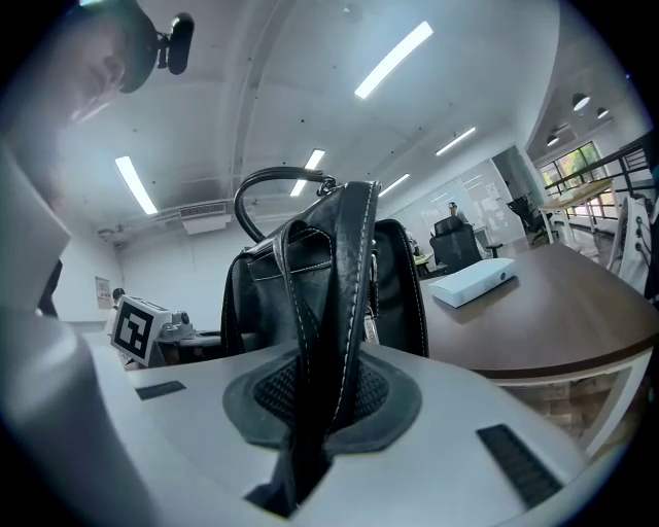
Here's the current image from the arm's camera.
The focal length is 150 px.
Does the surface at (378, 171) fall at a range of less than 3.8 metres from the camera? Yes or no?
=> No
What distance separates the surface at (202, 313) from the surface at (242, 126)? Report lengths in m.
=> distance from the surface at (202, 313) to the surface at (242, 126) is roughly 3.83 metres
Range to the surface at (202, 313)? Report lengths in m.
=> From where the picture was taken, the surface at (202, 313) is about 2.91 metres away.
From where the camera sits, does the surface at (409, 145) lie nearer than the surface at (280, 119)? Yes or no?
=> No
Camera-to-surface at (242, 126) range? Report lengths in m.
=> The surface at (242, 126) lies at roughly 1.75 metres from the camera.
